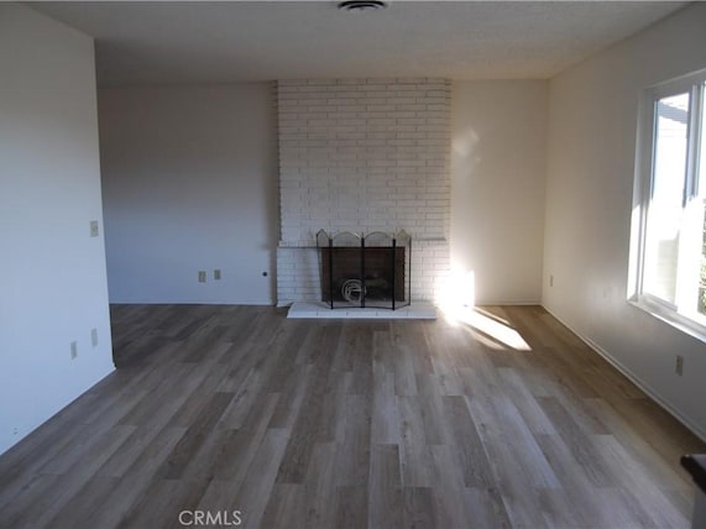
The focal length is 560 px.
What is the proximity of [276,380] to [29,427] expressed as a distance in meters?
1.51

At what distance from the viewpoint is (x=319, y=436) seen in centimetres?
305

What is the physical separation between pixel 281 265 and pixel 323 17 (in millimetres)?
3167

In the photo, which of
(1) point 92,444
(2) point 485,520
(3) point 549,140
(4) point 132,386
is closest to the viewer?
(2) point 485,520

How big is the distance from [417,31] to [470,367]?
239 cm

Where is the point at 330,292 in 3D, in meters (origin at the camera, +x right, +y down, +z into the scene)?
(-0.24, 0.30, 5.97)

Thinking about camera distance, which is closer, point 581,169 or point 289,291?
point 581,169

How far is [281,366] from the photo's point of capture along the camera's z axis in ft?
13.9

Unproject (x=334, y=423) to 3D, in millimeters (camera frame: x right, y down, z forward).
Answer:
(-107, 908, 3218)

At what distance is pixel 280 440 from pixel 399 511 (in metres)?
0.88

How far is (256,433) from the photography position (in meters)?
3.10

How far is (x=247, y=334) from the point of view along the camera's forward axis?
5098 mm

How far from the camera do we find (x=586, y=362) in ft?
13.9

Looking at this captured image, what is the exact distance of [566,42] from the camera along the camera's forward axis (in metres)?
4.11

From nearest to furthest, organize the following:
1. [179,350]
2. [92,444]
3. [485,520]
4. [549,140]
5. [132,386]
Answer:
[485,520] < [92,444] < [132,386] < [179,350] < [549,140]

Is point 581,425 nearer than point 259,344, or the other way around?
point 581,425

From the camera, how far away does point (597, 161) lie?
178 inches

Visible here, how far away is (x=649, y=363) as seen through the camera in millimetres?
3621

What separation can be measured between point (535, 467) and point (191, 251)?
456 cm

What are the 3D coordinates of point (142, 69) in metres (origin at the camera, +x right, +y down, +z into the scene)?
(-1.89, -1.75, 5.03)

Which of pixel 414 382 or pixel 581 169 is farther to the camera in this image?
pixel 581 169

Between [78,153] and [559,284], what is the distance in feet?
14.2

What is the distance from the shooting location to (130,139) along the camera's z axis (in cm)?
612
